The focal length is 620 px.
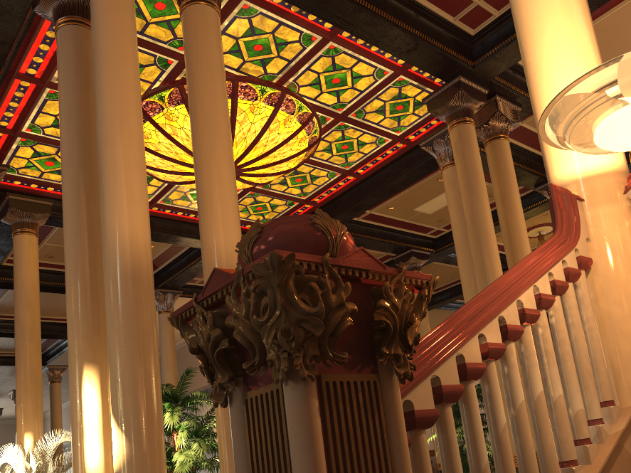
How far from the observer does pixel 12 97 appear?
27.8ft

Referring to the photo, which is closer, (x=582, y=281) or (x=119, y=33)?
(x=582, y=281)

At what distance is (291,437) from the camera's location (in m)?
1.23

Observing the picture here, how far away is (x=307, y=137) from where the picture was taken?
9.64 m

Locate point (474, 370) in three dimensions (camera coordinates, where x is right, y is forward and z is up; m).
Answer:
(0.48, 1.80, -0.40)

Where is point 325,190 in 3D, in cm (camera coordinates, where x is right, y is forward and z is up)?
(18, 1174, 83)

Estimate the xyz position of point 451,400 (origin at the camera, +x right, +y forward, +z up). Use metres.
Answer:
(0.40, 1.71, -0.47)

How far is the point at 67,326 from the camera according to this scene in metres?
5.22

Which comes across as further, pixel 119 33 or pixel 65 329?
pixel 65 329

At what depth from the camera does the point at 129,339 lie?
4442 mm

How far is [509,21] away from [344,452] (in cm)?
780

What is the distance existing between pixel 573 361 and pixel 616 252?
23.8 inches

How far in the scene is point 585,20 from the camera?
302 centimetres

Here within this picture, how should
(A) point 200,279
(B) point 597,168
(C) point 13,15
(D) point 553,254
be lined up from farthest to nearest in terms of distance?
(A) point 200,279 → (C) point 13,15 → (B) point 597,168 → (D) point 553,254

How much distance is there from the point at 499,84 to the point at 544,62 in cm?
616

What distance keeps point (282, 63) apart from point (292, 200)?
3.86 m

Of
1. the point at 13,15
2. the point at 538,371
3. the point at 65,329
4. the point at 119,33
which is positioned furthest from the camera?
the point at 65,329

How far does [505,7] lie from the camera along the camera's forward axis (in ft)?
26.0

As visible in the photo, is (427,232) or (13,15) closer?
(13,15)

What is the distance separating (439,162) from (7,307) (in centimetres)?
1155

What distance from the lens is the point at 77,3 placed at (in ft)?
20.7

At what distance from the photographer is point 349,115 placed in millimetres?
9662

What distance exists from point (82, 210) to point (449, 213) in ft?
18.6
